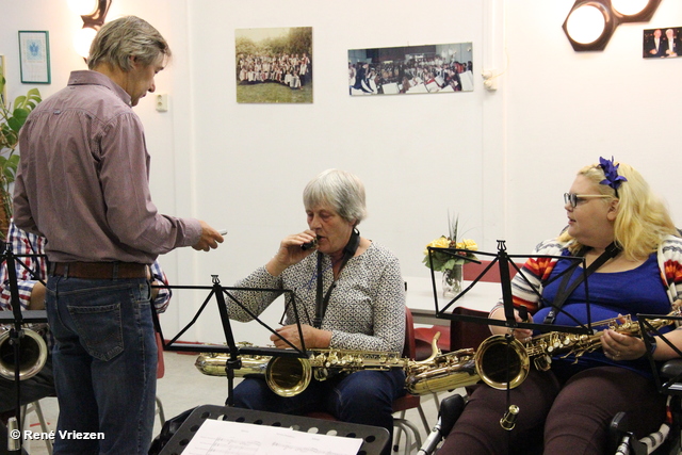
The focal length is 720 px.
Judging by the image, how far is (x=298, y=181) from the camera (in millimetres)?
4762

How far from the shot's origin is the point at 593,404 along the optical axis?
2.11 m

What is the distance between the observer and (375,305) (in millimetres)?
2594

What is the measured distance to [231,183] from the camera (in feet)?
16.0

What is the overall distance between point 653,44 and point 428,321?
2.10 m

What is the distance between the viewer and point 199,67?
4848 mm

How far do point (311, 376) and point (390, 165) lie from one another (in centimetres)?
229

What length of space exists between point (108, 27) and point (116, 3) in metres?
3.04

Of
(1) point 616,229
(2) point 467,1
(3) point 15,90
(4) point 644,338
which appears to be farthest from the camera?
(3) point 15,90

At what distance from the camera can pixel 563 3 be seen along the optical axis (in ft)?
13.4

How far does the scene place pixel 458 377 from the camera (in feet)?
8.16

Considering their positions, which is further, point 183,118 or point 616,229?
point 183,118

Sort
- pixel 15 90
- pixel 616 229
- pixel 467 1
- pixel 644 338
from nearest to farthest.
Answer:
pixel 644 338 → pixel 616 229 → pixel 467 1 → pixel 15 90

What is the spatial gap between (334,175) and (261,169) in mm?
2216

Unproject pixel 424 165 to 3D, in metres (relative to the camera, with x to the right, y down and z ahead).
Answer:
(0.52, -0.39, 4.48)

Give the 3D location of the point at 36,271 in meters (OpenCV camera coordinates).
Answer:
(-1.18, 0.17, 2.77)

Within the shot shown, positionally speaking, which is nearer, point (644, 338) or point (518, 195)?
point (644, 338)

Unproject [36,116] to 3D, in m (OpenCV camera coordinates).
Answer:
(-0.89, -0.33, 2.10)

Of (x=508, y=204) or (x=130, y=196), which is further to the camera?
(x=508, y=204)

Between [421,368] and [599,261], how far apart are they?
72 centimetres

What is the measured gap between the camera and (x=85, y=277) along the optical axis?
6.83ft

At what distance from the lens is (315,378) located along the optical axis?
250 cm

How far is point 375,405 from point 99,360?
90 cm
